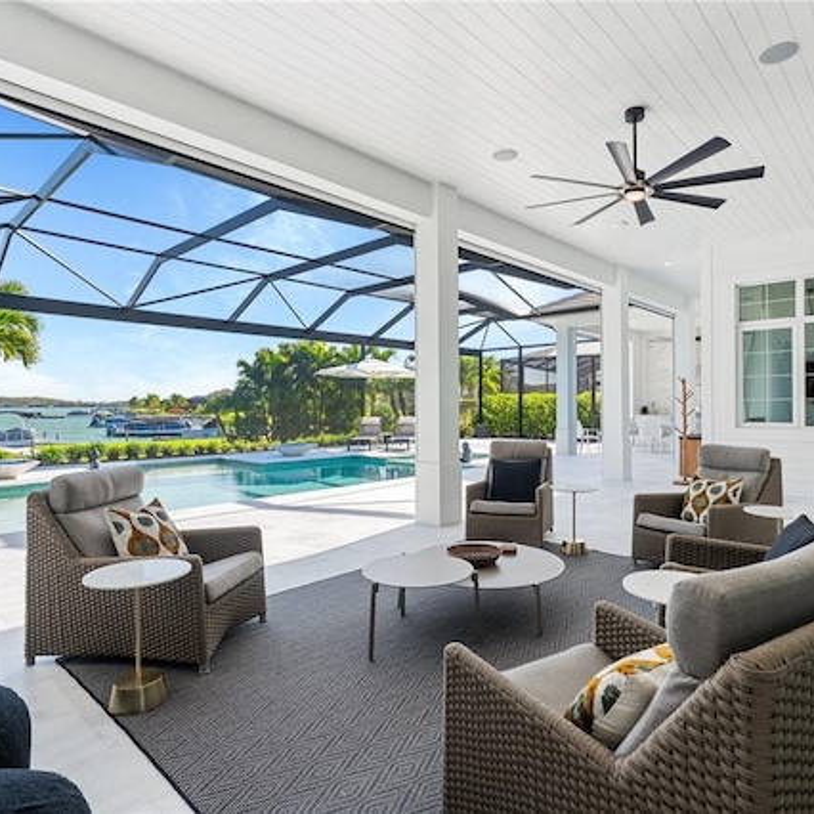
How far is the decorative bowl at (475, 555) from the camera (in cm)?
338.3
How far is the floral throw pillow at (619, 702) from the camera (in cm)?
133.4
